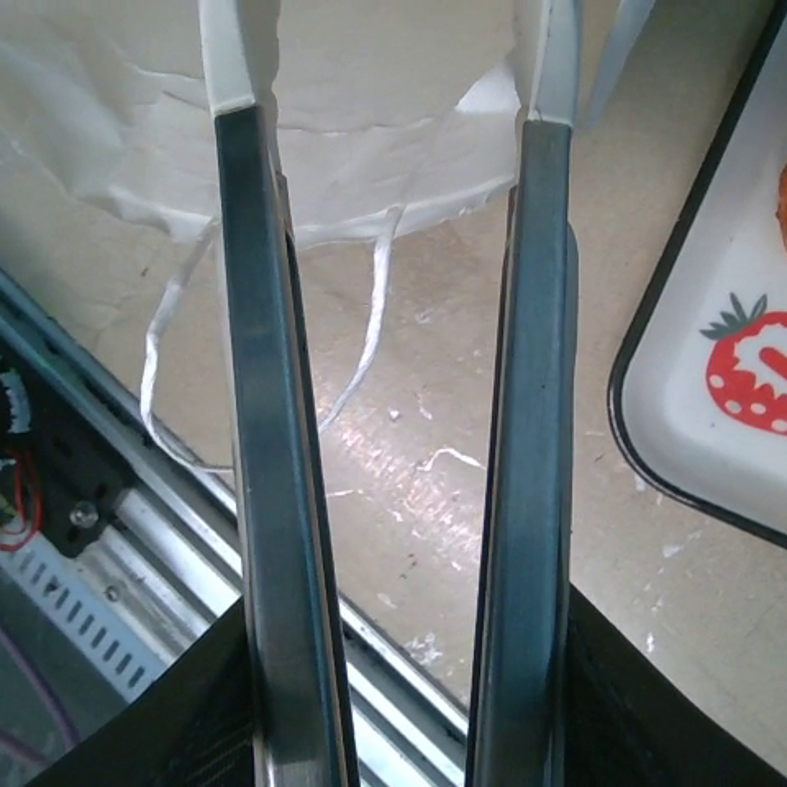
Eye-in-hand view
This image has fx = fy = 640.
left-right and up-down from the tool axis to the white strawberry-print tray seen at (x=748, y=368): 14 cm to the right, 4 cm down
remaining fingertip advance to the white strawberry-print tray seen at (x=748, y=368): 16 cm
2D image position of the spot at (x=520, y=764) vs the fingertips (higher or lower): lower
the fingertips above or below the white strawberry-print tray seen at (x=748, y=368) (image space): below
